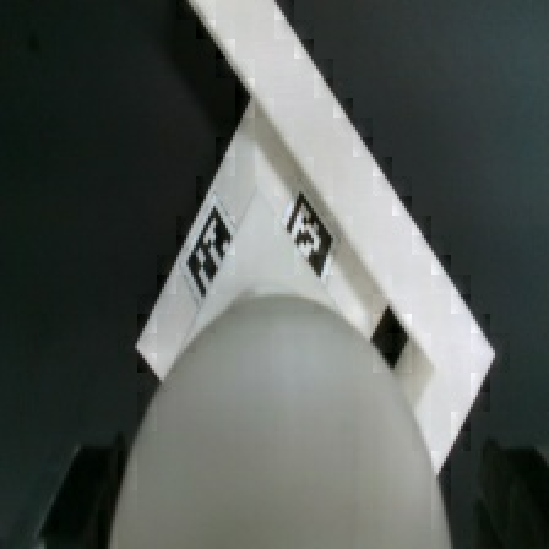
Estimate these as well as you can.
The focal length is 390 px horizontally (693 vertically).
The range from the camera to point (x=410, y=359) is 0.187 m.
The real-world distance between point (x=410, y=359) and point (x=334, y=109) is approximately 0.079 m.
The distance from the camera to point (x=207, y=388) is 0.065 m.
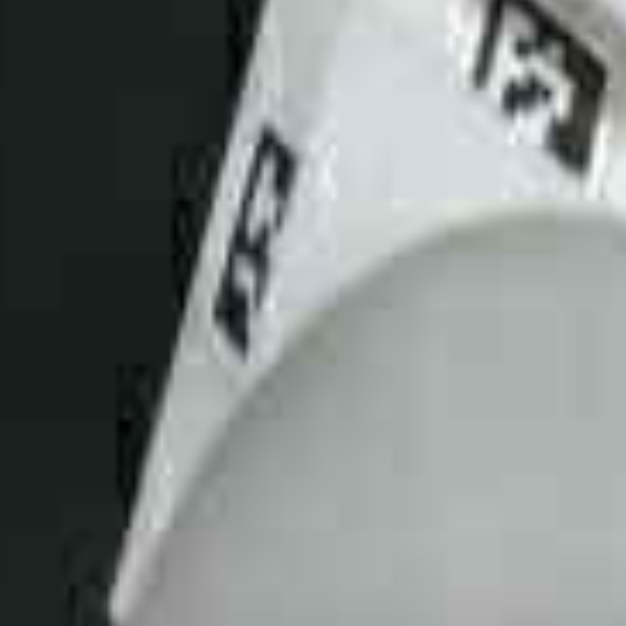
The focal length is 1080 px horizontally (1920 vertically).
The range from the camera to point (x=30, y=127) is 0.192 m.
The real-world distance between point (x=581, y=99) and point (x=30, y=127) is approximately 0.093 m.
The distance from the camera to point (x=182, y=388) is 0.184 m.
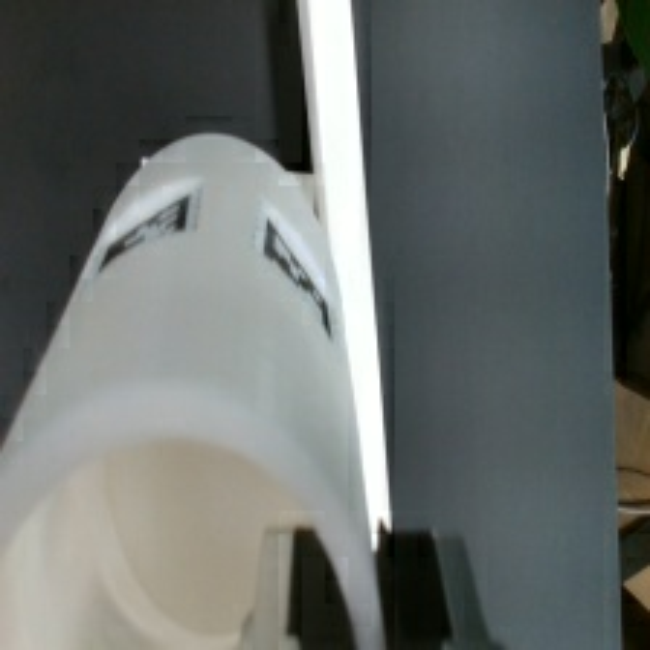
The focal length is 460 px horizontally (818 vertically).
The range from the camera to point (x=425, y=36) is 0.255 m.
The real-world distance between point (x=425, y=36) and point (x=265, y=146) is approximately 0.095 m.
The distance from the camera to point (x=265, y=146) is 0.243 m.
